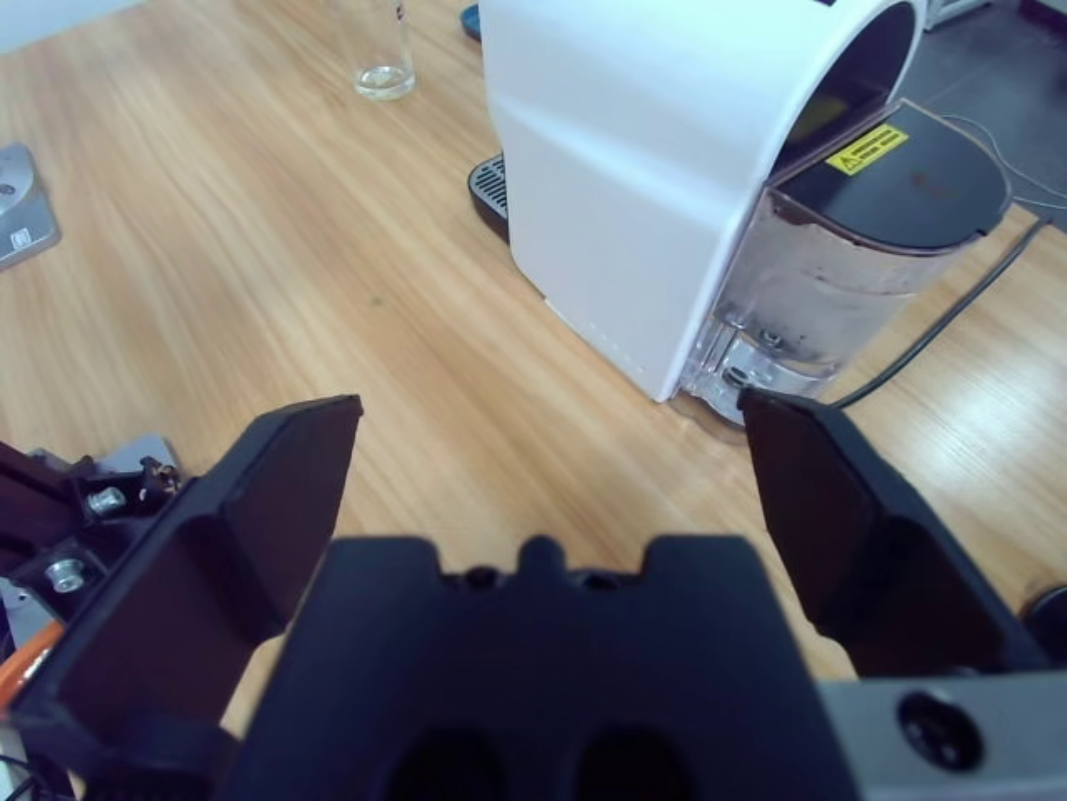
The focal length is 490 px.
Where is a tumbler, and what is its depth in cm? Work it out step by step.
Location: (384, 50)
Edges: (342, 53), (408, 43)
Size in pixels = √((408 - 342)² + (53 - 43)²) = 67 px
Physical size ≈ 6.7 cm
Depth = focal length × physical size / size in pixels = 490 × 6.7 / 67 = 49.0 cm
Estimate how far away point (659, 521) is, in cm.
29.8
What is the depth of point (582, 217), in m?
0.290
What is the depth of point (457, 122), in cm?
50.1
